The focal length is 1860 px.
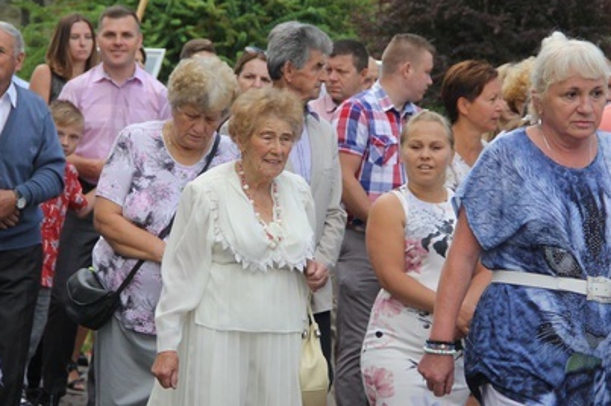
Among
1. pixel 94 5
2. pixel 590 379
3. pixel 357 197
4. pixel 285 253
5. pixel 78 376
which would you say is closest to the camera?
pixel 590 379

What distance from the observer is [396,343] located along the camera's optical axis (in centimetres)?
812

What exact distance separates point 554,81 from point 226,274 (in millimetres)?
1686

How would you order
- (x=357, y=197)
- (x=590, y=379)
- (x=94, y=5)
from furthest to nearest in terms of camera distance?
(x=94, y=5), (x=357, y=197), (x=590, y=379)

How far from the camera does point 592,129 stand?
248 inches

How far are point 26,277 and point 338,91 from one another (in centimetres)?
274

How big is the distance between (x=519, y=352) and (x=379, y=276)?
7.20 ft

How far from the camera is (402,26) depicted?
1699 centimetres

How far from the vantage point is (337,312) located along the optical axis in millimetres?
10423

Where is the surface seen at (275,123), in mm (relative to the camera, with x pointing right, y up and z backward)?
(-120, 315, -7364)

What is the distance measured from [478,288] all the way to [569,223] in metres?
1.57

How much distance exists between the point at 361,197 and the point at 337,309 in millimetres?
725

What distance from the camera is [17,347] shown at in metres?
9.49

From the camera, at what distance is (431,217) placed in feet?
27.2

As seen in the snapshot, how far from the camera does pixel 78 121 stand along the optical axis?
36.4ft

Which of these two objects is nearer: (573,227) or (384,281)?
(573,227)

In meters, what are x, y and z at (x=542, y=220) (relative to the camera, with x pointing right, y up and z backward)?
(0.78, -0.06, -6.15)

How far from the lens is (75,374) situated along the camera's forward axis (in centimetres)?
1264

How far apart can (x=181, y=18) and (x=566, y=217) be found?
10357 mm

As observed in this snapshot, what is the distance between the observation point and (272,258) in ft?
24.1

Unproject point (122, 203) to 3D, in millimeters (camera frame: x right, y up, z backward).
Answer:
(-779, -3, -7890)

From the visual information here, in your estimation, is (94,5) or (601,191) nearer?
(601,191)
